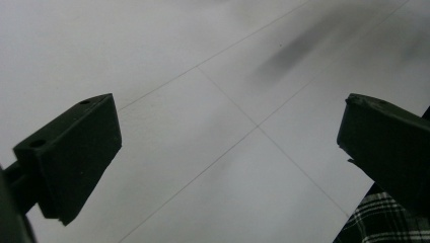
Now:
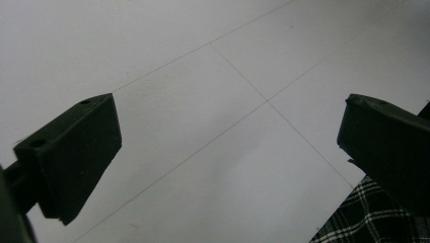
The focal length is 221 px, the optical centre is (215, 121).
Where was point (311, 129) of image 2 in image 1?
[303, 153]
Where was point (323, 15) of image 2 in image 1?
[311, 31]
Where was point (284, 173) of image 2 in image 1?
[277, 203]
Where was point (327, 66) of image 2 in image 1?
[317, 85]
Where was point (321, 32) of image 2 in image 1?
[310, 50]
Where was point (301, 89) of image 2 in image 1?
[292, 111]
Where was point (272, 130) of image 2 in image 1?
[263, 156]
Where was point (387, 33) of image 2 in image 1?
[376, 48]
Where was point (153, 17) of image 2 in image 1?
[138, 40]
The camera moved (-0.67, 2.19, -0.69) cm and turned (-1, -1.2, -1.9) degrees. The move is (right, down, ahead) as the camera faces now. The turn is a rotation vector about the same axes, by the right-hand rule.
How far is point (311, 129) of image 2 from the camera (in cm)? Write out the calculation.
Match in image 1: (303, 153)
Lens distortion: small
With the camera's turn undone = (303, 153) rotated by (1, 1.2, 1.9) degrees = (307, 152)
Parallax in y = 152 - 129 = 23 px
Pixels from centre = 152 - 121 = 31 px
Depth = (focal length · move down - pixels from centre · move ahead) / parallax = (221 · 2.19 - 31 · (-0.69)) / 23 = (483.99 - (-21.39)) / 23 = 505.38 / 23 = 22.0 cm
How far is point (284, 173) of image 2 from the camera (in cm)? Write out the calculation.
Match in image 1: (277, 203)
Lens distortion: small
With the camera's turn undone = (277, 203) rotated by (1, 1.2, 1.9) degrees = (279, 201)
Parallax in y = 201 - 173 = 28 px
Pixels from centre = 201 - 121 = 80 px
Depth = (focal length · move down - pixels from centre · move ahead) / parallax = (221 · 2.19 - 80 · (-0.69)) / 28 = (483.99 - (-55.2)) / 28 = 539.19 / 28 = 19.3 cm
